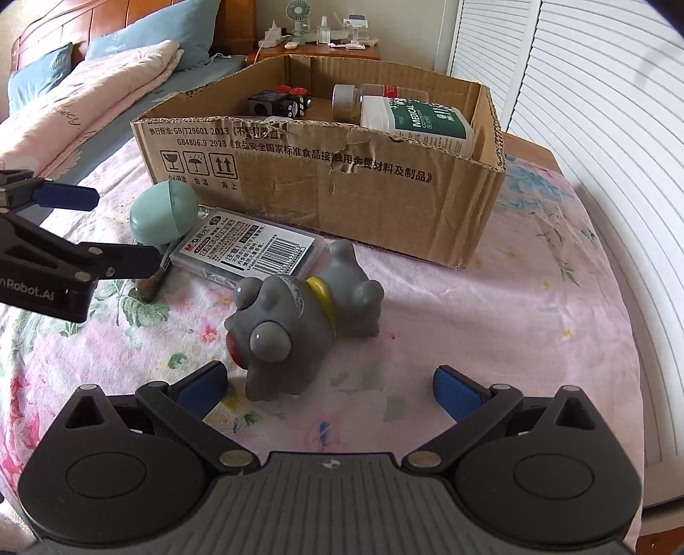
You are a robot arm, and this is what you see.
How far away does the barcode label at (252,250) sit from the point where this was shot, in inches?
7.5 in
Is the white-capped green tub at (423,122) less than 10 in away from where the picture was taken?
yes
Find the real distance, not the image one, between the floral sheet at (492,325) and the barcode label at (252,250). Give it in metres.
0.151 m
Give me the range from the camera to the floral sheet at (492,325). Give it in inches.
6.7 in
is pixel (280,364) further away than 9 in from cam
no
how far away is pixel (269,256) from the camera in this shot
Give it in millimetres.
187 mm
